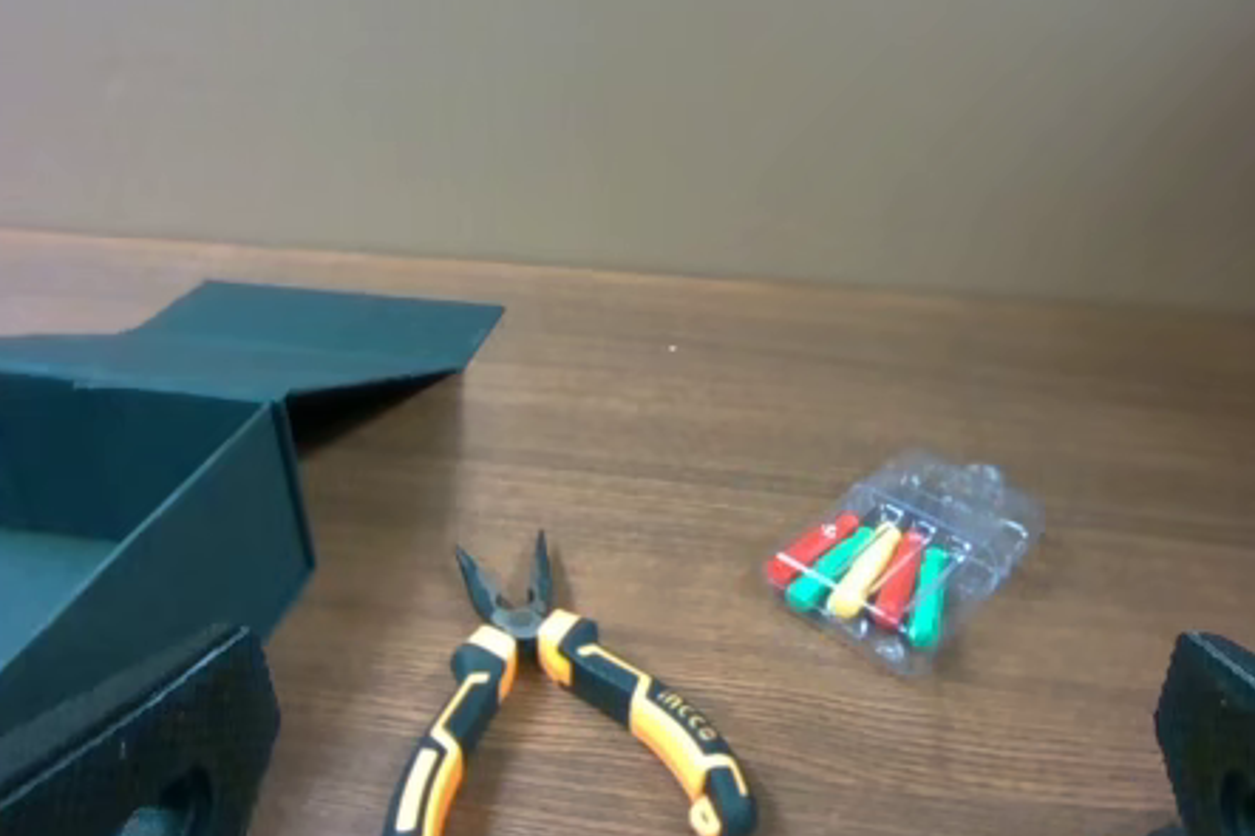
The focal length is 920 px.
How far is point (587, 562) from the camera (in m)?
0.376
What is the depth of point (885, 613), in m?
0.335
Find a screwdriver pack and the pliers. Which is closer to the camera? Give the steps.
Screwdriver pack: at (888, 571), depth ~ 35.5 cm
Pliers: at (531, 633), depth ~ 31.9 cm
Compare the depths: 31.9 < 35.5
Closer to the camera: pliers
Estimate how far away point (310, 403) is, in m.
0.470
